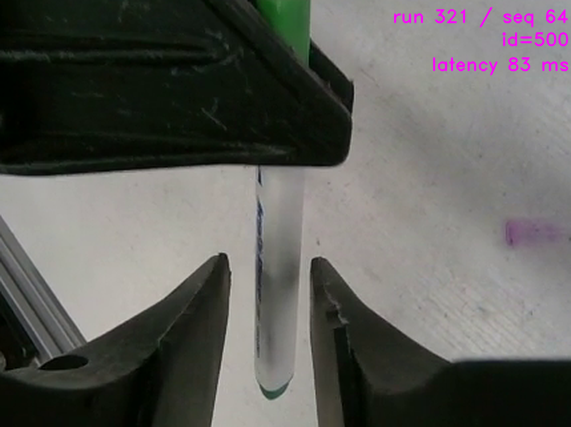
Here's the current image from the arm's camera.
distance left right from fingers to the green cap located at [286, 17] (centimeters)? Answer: right 0.5 centimetres
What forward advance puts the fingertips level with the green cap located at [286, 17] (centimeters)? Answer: about 2.4 centimetres
